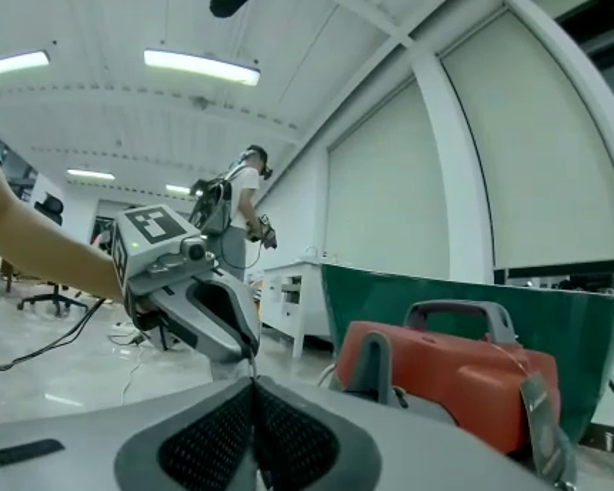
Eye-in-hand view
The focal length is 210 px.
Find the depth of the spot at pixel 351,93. 235.2 cm
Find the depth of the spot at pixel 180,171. 404.5 cm
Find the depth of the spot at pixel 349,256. 222.9 cm
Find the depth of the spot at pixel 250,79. 190.7 cm
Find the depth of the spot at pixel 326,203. 278.6 cm
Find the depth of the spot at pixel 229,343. 14.8 cm
